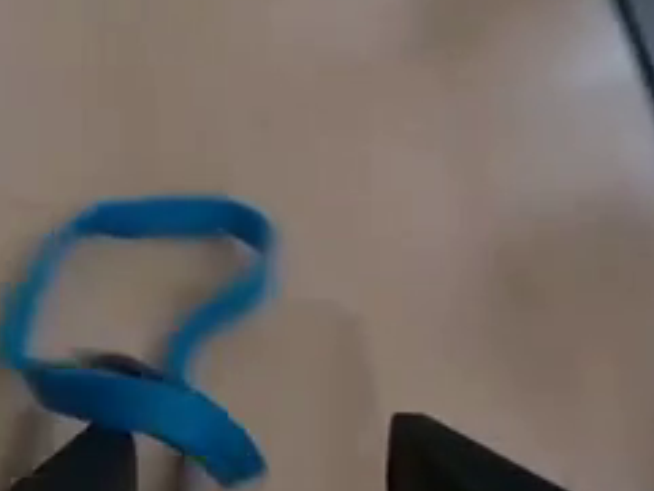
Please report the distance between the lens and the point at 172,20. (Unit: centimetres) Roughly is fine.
around 15cm
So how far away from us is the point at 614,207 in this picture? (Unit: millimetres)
around 234mm
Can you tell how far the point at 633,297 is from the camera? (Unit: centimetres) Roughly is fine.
around 22cm
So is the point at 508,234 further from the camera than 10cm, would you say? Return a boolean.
true
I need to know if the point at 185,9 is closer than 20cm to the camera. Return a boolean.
true
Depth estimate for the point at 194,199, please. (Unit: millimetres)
around 132mm
